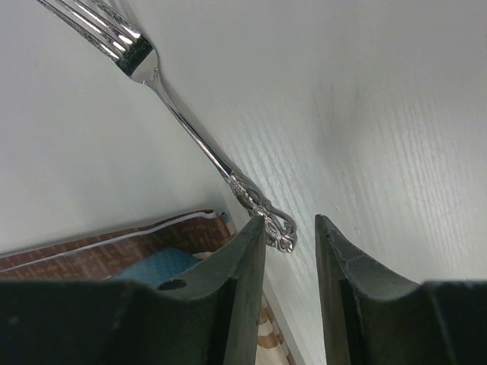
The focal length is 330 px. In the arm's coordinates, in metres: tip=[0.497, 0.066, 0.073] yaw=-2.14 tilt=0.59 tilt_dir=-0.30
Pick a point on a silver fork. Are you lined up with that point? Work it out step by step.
Silver fork: at (95, 20)
Spot straight below the gripper: (307, 181)
Gap right in the picture ~ -0.128 m
Gap up in the picture ~ 0.094 m
Picture right, in the arm's axes = (cos(yaw), sin(yaw)) = (cos(-2.14), sin(-2.14)) = (-0.539, -0.842)
Picture up, in the arm's axes = (-sin(yaw), cos(yaw)) = (0.842, -0.539)
Move = gap right * picture right + gap up * picture up = -0.128 * (-0.539, -0.842) + 0.094 * (0.842, -0.539) = (0.148, 0.057) m
Target = tip + move = (0.497, 0.066) + (0.148, 0.057) = (0.645, 0.123) m
Distance to move = sqrt(0.148**2 + 0.057**2) = 0.159 m
Lined up (within 0.02 m)? 0.159 >= 0.02, so no
